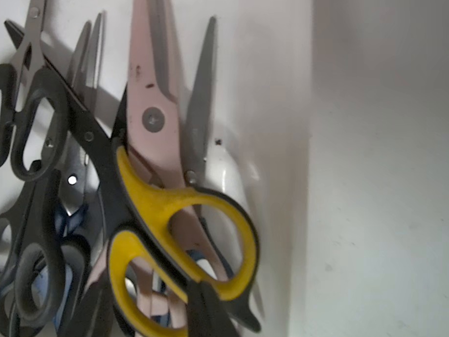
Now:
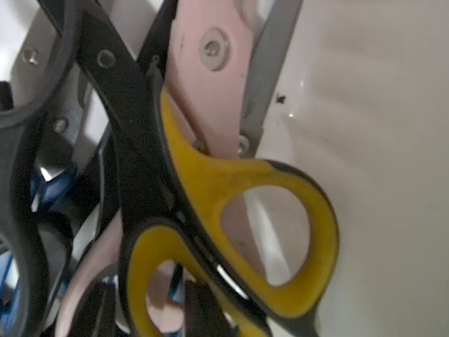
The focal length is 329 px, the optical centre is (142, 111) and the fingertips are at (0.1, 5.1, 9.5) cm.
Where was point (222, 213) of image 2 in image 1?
[168, 222]
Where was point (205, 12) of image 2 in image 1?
[142, 99]
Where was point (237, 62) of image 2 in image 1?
[170, 124]
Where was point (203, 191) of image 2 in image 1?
[148, 209]
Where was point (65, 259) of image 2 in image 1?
[84, 265]
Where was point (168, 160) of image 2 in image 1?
[122, 188]
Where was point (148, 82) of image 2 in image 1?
[107, 146]
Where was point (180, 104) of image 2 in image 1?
[138, 156]
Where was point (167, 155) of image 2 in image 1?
[120, 186]
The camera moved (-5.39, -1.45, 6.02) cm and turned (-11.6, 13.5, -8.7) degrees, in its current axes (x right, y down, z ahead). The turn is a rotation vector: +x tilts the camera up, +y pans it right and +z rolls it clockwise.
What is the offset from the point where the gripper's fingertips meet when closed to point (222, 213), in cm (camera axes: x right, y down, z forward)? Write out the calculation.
Same point in image 1: (168, 222)
Lens distortion: small
Without the rotation = (168, 222) rotated by (11.6, -13.5, 8.7) degrees = (79, 149)
Disparity in x = 79 − 222 = -143 px
Pixels from centre = 79 − 142 = -63 px
Depth = (focal length × move right − pixels from centre × move ahead) / disparity = (329 × (-5.39) − (-63) × 6.02) / (-143) = (-1773.31 − (-379.26)) / (-143) = -1394.05 / (-143) = 9.7 cm
Right of the camera ≈ 2.3 cm
Down from the camera ≈ 2.8 cm
Offset = (right, down, depth) − fingertips = (2.3, 2.8, 9.7) − (0.1, 5.1, 9.5) = (2.2, -2.3, 0.2) cm
If I closed now, would that point be between the fingertips? no
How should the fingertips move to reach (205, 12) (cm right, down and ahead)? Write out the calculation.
Same point in image 1: (142, 99)
Lens distortion: small
Without the rotation = (142, 99) rotated by (11.6, -13.5, 8.7) degrees = (69, 24)
Disparity in x = 69 − 205 = -136 px
Pixels from centre = 69 − 142 = -73 px
Depth = (focal length × move right − pixels from centre × move ahead) / disparity = (329 × (-5.39) − (-73) × 6.02) / (-136) = (-1773.31 − (-439.46)) / (-136) = -1333.85 / (-136) = 9.8 cm
Right of the camera = (x − centre x) × depth / focal length = (205 − 142) × 9.8 / 329 = 1.9 cm
Down from the camera = (y − centre y) × depth / focal length = (12 − 111) × 9.8 / 329 = -2.9 cm
Offset = (right, down, depth) − fingertips = (1.9, -2.9, 9.8) − (0.1, 5.1, 9.5) = (1.8, -8.0, 0.3) cm
If I closed now, would that point be between the fingertips? no
